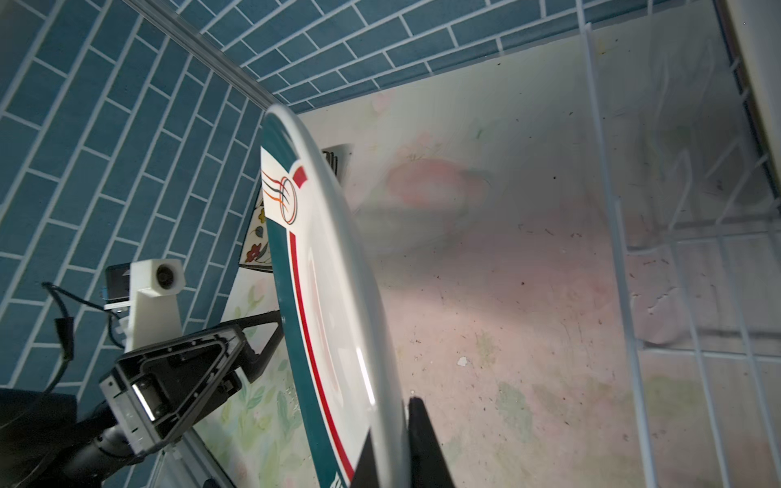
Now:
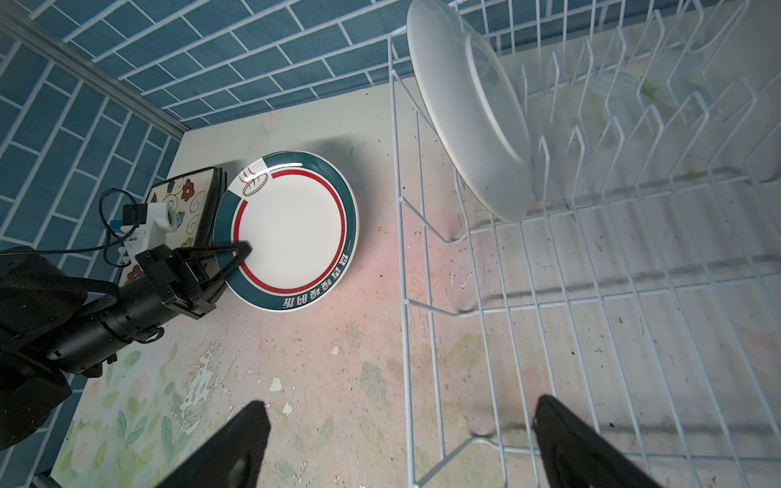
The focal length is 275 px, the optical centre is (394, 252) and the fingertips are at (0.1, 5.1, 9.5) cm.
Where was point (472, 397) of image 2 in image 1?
[668, 460]
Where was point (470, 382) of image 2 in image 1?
[666, 440]
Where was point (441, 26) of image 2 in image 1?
out of view
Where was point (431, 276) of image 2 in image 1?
[599, 292]
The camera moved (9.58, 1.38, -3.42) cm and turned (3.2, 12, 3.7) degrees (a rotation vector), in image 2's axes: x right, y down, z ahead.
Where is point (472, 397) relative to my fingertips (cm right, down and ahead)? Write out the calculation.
In image 1: (668, 460)
Lens distortion: small
With the camera's turn undone = (668, 460) rotated by (-3.2, -12, -3.7) degrees = (590, 433)
Parallax in x = 590 - 472 = 118 px
Pixels from centre = 590 - 394 = 196 px
Depth = (focal length × move right - pixels from centre × move ahead) / parallax = (275 × 9.58 - 196 × (-3.42)) / 118 = (2634.5 - (-670.32)) / 118 = 3304.82 / 118 = 28.0 cm
Right of the camera ≈ 7.9 cm
Down from the camera ≈ 13.7 cm
Offset = (right, down, depth) - fingertips = (7.9, 13.7, 28.0) - (0.1, 5.1, 9.5) = (7.8, 8.6, 18.5) cm
Between the fingers? no
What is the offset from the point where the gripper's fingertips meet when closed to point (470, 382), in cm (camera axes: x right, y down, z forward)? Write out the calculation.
In image 1: (666, 440)
Lens distortion: small
With the camera's turn undone = (666, 440) rotated by (-3.2, -12, -3.7) degrees = (587, 416)
Parallax in x = 587 - 470 = 117 px
Pixels from centre = 587 - 394 = 193 px
Depth = (focal length × move right - pixels from centre × move ahead) / parallax = (275 × 9.58 - 193 × (-3.42)) / 117 = (2634.5 - (-660.06)) / 117 = 3294.56 / 117 = 28.2 cm
Right of the camera ≈ 7.8 cm
Down from the camera ≈ 12.4 cm
Offset = (right, down, depth) - fingertips = (7.8, 12.4, 28.2) - (0.1, 5.1, 9.5) = (7.7, 7.3, 18.7) cm
Between the fingers? no
